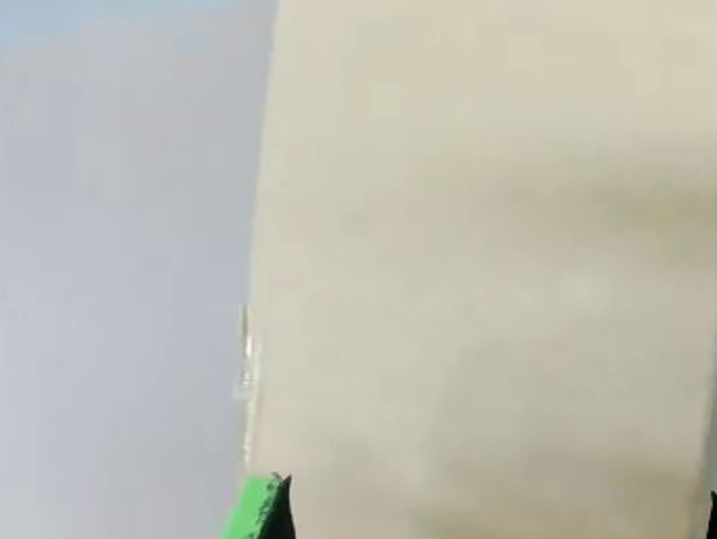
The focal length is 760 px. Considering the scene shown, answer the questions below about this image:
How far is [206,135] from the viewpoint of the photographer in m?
0.341

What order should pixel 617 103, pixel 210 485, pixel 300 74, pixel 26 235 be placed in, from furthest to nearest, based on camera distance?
pixel 26 235
pixel 210 485
pixel 300 74
pixel 617 103

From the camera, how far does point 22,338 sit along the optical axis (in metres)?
0.392

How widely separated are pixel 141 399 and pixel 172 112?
13.6 centimetres

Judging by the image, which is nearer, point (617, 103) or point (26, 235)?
point (617, 103)

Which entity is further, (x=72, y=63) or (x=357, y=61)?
(x=72, y=63)

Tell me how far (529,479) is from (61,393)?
0.983 feet

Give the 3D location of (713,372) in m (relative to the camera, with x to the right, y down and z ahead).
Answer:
(0.063, 0.018, 0.124)

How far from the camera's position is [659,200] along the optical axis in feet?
0.430

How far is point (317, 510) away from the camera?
0.184 m

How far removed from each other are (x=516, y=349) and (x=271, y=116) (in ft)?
0.311

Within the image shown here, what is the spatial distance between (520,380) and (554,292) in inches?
0.76

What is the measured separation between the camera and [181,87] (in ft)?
1.146

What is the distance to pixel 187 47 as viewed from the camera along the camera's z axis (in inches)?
13.72

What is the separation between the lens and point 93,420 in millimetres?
365

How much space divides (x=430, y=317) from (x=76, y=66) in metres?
0.302

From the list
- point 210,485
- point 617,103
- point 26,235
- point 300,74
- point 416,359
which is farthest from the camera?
point 26,235

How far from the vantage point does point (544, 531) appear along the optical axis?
0.471 feet

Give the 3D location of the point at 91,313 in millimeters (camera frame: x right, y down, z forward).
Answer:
(-135, 21, 368)

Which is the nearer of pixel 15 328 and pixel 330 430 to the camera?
pixel 330 430

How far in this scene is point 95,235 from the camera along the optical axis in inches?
14.53

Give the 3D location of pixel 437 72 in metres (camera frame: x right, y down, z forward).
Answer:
(0.017, -0.044, 0.166)

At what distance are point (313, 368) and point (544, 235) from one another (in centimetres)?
6.9
